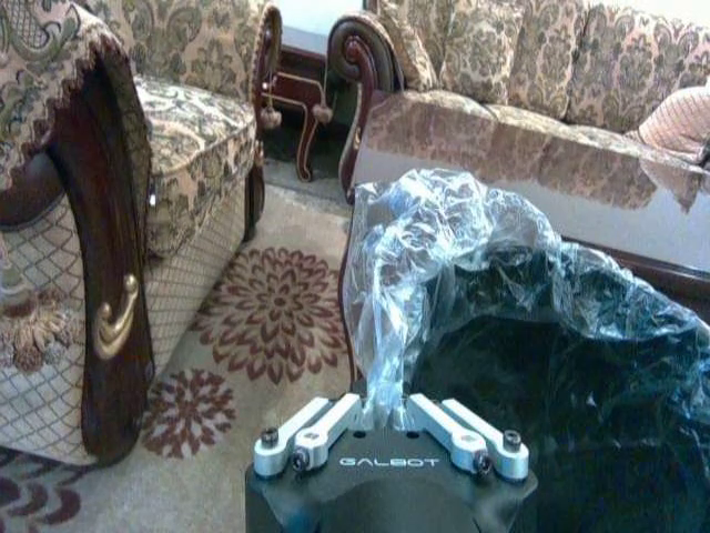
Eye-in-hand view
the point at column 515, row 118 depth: 177.4 centimetres
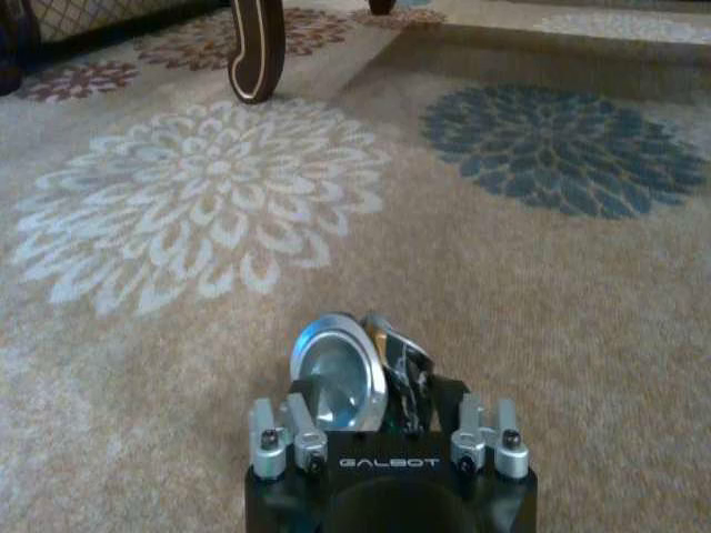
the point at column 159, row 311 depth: 31.1 centimetres
